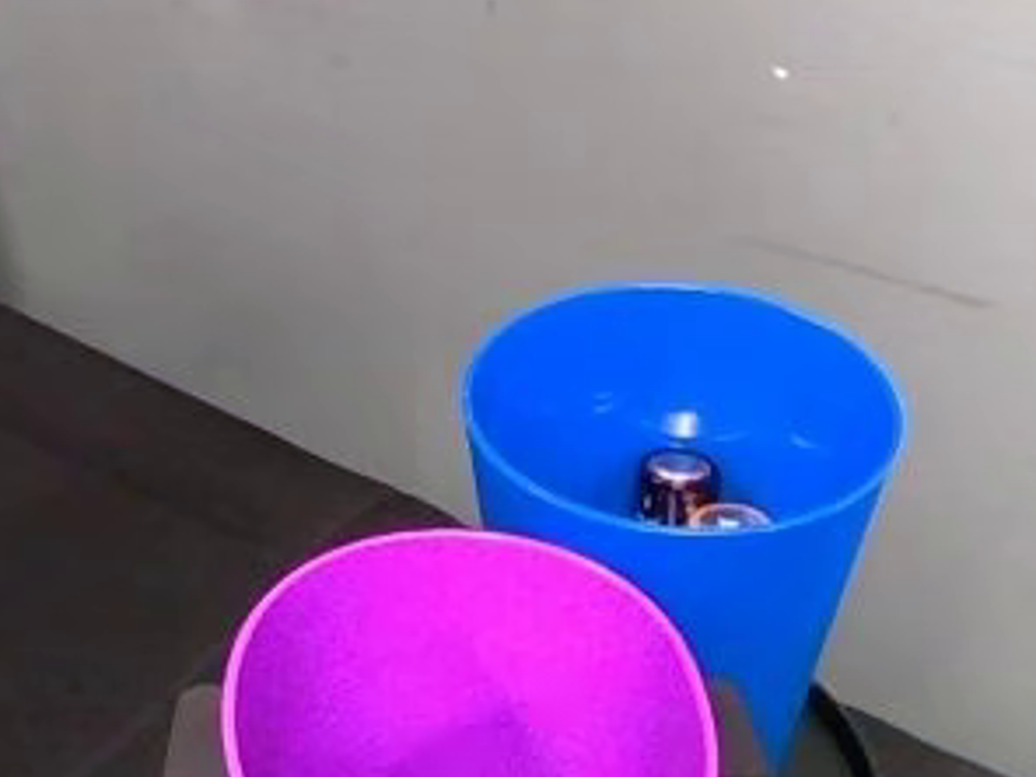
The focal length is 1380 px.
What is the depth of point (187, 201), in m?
0.940
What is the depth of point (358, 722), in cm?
14.6
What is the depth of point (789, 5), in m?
0.607
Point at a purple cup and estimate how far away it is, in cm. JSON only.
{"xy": [467, 719], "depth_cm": 14.7}
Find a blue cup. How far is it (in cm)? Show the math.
Pixel: (614, 376)
Endpoints: (522, 312), (847, 578)
Apparent span = √((847 - 522)² + (578 - 312)²) = 420 px
Real span ≈ 6.4 cm
Depth = focal length · real span / apparent span = 1380 · 6.4 / 420 = 21.0 cm
